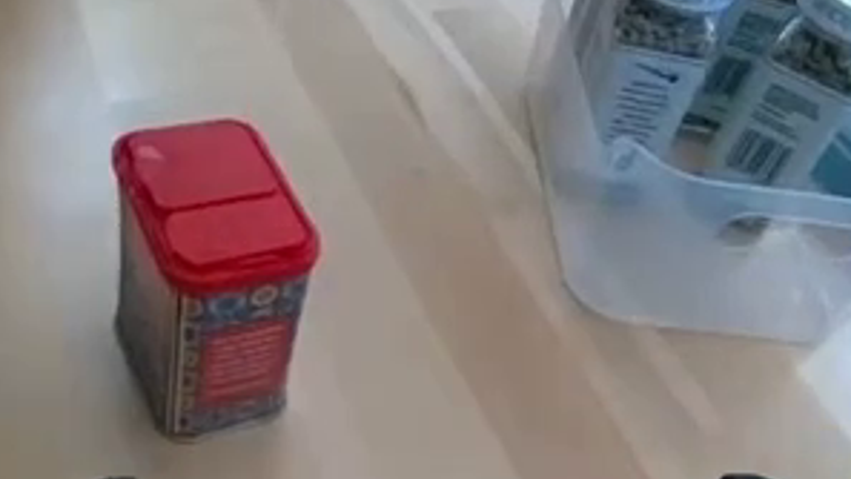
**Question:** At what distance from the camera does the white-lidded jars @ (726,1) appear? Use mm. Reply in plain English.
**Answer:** In this image, the depth of the white-lidded jars @ (726,1) is roughly 359 mm.

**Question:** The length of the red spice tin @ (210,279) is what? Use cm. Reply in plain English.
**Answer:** Physically, the red spice tin @ (210,279) is about 9.8 cm in length.

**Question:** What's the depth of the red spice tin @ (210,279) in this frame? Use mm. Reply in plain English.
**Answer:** The estimated depth of the red spice tin @ (210,279) from the camera is 257 mm.

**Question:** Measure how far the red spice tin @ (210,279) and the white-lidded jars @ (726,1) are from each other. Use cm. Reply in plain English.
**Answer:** A string stretched from the red spice tin @ (210,279) to the white-lidded jars @ (726,1) would measure 24.2 cm.

